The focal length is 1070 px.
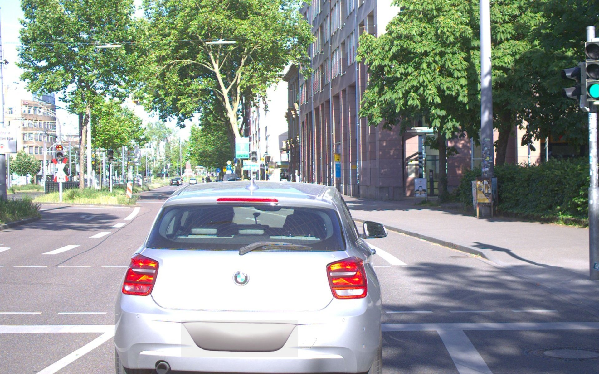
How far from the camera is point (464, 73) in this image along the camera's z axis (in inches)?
1389

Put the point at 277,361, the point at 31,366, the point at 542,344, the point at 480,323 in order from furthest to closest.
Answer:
the point at 480,323 → the point at 542,344 → the point at 31,366 → the point at 277,361

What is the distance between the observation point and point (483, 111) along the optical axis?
1595 inches

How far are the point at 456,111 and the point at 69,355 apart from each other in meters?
29.1

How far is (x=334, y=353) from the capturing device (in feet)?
20.7

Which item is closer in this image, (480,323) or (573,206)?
(480,323)

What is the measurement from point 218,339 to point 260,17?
72252 mm

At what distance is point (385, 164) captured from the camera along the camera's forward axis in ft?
203

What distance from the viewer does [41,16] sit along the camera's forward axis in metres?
59.9

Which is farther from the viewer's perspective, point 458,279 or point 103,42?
point 103,42

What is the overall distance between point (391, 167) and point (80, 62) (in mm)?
18331

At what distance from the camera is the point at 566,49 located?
29.5m

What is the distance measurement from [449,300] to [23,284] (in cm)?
581

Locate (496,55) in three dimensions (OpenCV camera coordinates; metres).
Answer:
(6.23, -3.98, 33.39)

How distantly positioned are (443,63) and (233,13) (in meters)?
43.6

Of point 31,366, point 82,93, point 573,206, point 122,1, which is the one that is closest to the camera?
point 31,366

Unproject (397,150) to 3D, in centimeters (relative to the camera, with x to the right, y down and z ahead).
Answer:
(544, -177, 5795)

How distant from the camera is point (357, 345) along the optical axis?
6378mm

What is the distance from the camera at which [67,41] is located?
188 ft

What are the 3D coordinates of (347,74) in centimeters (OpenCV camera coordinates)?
(367, -796, 7867)

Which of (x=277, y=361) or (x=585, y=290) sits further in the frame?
(x=585, y=290)

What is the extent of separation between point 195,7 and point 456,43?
4190 cm

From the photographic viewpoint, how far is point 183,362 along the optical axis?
6.38m
